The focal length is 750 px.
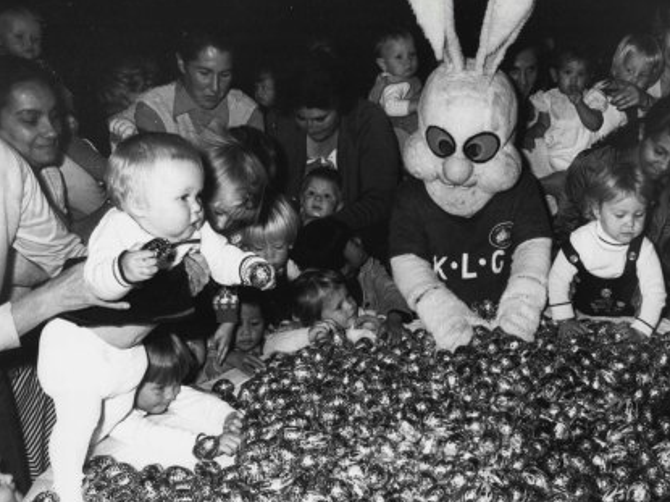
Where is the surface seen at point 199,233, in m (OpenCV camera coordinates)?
(-0.18, -0.02, 1.03)

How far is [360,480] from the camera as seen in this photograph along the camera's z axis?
1.07m

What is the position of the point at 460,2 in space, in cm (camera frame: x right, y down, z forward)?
(26, -52, 154)

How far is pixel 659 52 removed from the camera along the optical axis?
1.72m

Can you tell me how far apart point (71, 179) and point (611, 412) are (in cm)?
92

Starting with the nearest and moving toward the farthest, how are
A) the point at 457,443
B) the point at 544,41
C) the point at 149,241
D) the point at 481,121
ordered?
the point at 149,241
the point at 457,443
the point at 481,121
the point at 544,41

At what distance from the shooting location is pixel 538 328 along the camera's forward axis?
141 cm

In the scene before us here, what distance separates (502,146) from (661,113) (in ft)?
1.70

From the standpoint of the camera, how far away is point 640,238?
1.45 meters

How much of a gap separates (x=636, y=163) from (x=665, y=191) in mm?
91

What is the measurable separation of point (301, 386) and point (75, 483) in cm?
41

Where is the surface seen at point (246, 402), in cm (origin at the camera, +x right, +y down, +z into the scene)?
(-15, 26, 129)

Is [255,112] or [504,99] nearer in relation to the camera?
[504,99]

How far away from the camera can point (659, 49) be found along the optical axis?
5.64 feet

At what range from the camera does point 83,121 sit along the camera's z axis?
1349 mm

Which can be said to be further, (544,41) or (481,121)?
(544,41)

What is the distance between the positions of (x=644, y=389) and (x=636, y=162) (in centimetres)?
63

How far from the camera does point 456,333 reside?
4.42 feet

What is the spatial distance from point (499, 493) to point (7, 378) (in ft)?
2.27

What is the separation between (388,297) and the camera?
162cm

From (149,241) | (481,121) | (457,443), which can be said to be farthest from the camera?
(481,121)

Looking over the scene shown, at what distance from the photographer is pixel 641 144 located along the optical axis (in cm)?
166
